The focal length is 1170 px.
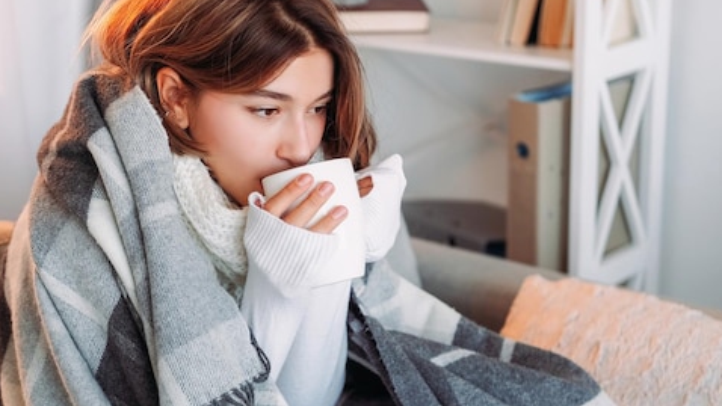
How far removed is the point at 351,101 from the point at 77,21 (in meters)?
0.63

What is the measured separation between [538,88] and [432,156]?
35 centimetres

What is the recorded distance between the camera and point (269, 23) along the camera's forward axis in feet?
3.43

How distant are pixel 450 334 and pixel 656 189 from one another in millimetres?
696

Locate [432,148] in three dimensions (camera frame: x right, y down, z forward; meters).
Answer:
(0.14, -0.11, 2.31)

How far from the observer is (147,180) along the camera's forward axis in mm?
1047

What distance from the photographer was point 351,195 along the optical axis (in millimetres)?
1055

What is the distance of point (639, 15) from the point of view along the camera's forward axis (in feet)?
5.82

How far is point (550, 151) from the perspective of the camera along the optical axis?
181 centimetres

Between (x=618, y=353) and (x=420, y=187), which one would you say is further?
(x=420, y=187)

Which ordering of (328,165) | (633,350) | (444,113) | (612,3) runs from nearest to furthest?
(328,165) → (633,350) → (612,3) → (444,113)

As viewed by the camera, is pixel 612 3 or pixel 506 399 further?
pixel 612 3

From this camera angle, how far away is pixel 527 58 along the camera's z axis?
1751 millimetres

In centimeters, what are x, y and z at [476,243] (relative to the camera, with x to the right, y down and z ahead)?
(21, 7, 209)

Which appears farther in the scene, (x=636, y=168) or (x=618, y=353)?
(x=636, y=168)

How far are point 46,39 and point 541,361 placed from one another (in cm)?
79

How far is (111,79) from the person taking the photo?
1102mm

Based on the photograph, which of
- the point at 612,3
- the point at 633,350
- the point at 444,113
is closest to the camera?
the point at 633,350

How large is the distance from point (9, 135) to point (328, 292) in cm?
67

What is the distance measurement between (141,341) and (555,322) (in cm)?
57

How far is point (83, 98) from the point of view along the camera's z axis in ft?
3.63

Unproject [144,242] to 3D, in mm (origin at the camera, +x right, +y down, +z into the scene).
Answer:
(-193, 35, 1043)

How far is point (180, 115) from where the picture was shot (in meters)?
1.09
